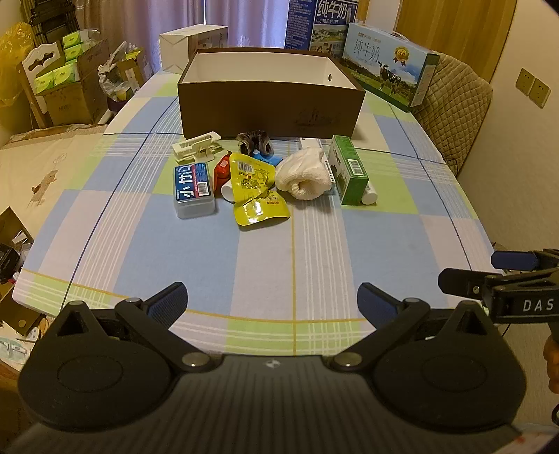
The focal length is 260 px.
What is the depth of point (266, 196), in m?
0.370
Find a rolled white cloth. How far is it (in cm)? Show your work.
Pixel: (303, 178)
Endpoints: (276, 186), (326, 166)
Size in the image = sqrt((326 - 276)^2 + (186 - 166)^2) = 54 px
Actual size ≈ 7.6 cm
Depth = focal length * actual size / size in the image = 260 * 7.6 / 54 = 36.6 cm
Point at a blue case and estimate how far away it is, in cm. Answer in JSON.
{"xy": [193, 190], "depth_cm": 34.4}
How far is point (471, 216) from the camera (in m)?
0.414
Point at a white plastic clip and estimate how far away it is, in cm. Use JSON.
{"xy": [197, 147], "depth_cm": 41.4}
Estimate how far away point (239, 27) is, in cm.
130.1
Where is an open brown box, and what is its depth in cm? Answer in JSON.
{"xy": [269, 112], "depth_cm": 44.8}
